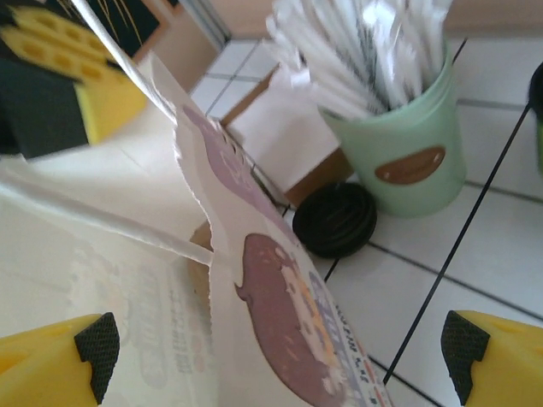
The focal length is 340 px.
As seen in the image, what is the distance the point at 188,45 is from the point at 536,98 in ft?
2.374

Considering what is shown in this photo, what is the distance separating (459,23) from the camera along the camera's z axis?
453mm

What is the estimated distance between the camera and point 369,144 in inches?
10.41

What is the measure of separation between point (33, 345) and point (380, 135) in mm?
238

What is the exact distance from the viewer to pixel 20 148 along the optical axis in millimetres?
171

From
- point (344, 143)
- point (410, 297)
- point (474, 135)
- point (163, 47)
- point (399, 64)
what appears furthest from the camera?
point (163, 47)

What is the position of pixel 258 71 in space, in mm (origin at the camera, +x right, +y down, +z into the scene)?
(-24, -250, 640)

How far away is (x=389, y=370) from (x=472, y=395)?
245 mm

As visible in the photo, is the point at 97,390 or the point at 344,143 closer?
the point at 97,390

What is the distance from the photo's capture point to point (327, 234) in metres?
0.367

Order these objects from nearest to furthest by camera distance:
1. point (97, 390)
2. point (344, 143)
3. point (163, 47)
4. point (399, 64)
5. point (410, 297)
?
point (97, 390)
point (399, 64)
point (344, 143)
point (410, 297)
point (163, 47)

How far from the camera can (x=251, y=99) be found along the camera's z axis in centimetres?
52.5

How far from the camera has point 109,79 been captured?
169mm

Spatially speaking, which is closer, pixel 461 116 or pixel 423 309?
pixel 423 309

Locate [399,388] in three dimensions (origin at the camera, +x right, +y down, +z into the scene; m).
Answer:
(0.110, 0.159, 0.285)

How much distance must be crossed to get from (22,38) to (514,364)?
21.3cm

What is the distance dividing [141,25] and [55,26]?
62.0 cm

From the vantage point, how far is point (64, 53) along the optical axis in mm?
163

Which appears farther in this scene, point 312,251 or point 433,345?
point 312,251

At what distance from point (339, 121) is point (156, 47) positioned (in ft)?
2.067

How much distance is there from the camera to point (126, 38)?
27.17 inches

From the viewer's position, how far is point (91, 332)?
8.2cm

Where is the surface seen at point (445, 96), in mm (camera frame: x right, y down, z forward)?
(125, -77, 242)
